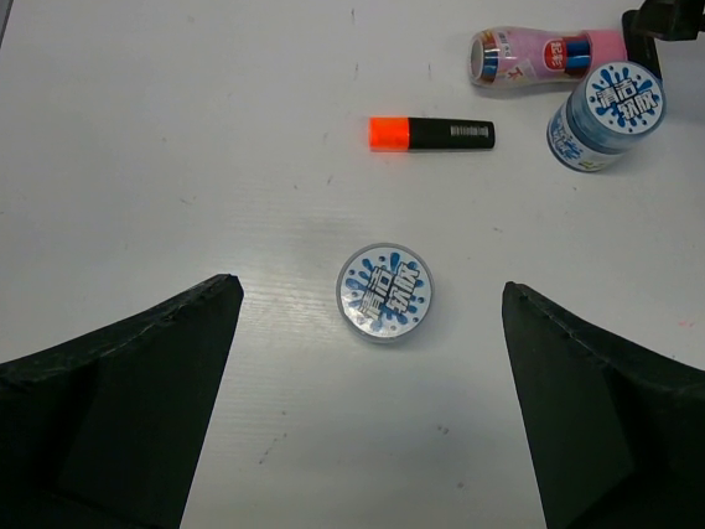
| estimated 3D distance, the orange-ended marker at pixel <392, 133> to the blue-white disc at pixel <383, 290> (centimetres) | 14.3 |
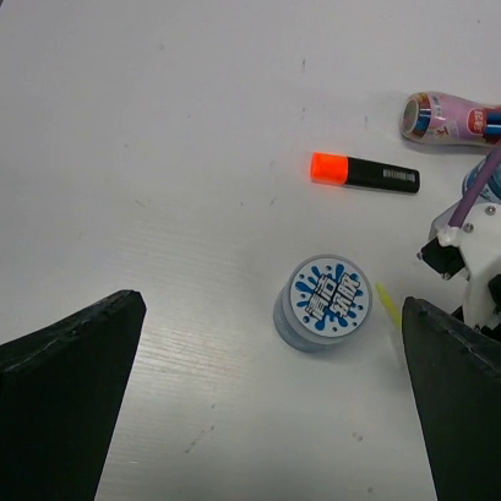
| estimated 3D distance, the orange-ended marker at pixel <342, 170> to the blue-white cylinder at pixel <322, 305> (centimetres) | 15.0 |
